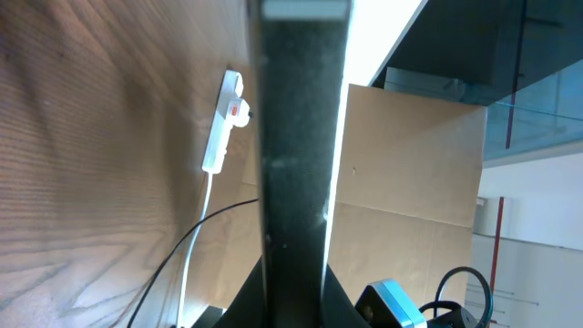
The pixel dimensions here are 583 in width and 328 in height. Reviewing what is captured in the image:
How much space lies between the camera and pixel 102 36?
9.63 inches

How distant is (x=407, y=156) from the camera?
0.976 m

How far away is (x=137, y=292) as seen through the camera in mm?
408

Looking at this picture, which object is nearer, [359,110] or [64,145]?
[64,145]

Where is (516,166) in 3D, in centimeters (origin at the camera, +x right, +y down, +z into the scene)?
(126.3, 1.1, 166.7)

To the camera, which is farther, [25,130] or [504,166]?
[504,166]

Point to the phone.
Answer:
[301,137]

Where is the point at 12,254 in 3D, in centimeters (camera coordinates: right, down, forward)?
(-19.7, 6.3, 20.5)

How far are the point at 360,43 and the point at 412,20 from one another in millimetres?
145

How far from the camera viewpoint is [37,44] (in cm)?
19.2

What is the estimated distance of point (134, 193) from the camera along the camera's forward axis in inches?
13.73

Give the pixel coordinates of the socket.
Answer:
(223, 123)

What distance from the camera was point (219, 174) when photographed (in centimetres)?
70.2

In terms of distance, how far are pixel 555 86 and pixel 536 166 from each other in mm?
1839

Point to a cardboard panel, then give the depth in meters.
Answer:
(411, 182), 0.967 meters

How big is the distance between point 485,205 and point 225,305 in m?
2.864

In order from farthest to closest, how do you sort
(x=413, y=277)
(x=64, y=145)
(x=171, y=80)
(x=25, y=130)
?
(x=413, y=277), (x=171, y=80), (x=64, y=145), (x=25, y=130)

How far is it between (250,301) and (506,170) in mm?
2190

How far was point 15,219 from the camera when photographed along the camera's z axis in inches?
7.98

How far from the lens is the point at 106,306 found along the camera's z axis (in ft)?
1.109
